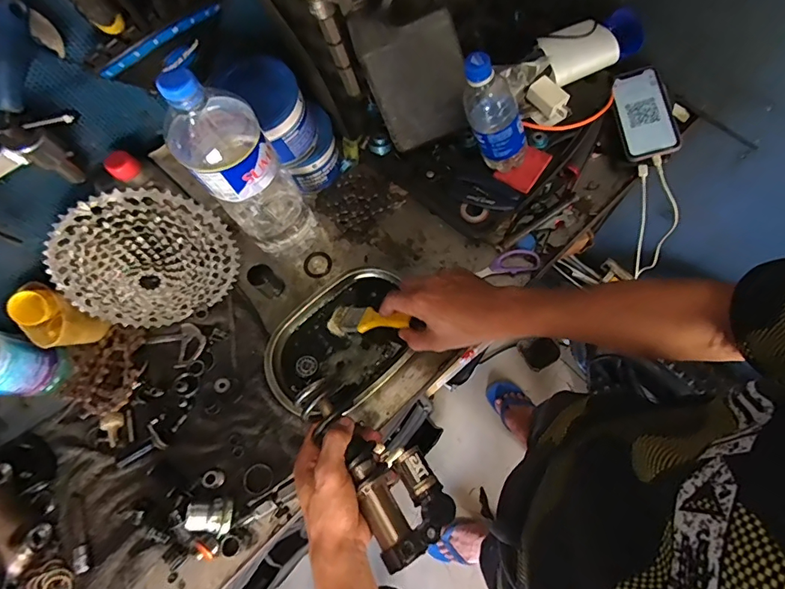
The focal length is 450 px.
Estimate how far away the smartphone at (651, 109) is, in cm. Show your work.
Edges: (634, 71), (655, 155)
True span parallel to the image plane ≈ 13.4 cm
Span in pixels = √((655 − 634)² + (155 − 71)²) = 87 px
Depth = focal length × true span ÷ span in pixels = 450 × 13.4 ÷ 87 = 69.3 cm
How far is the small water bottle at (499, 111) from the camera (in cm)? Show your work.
Edges: (469, 53), (515, 167)
True span parallel to the image plane ≈ 15.6 cm
Span in pixels = √((515 − 469)² + (167 − 53)²) = 123 px
Depth = focal length × true span ÷ span in pixels = 450 × 15.6 ÷ 123 = 57.1 cm
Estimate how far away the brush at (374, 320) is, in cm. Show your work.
Edges: (328, 321), (411, 321)
True span parallel to the image plane ≈ 10.7 cm
Span in pixels = 411 − 328 = 83 px
Depth = focal length × true span ÷ span in pixels = 450 × 10.7 ÷ 83 = 58.0 cm
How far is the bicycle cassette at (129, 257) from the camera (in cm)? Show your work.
Edges: (42, 255), (239, 255)
True span parallel to the image plane ≈ 24.3 cm
Span in pixels = 239 − 42 = 197 px
Depth = focal length × true span ÷ span in pixels = 450 × 24.3 ÷ 197 = 55.5 cm
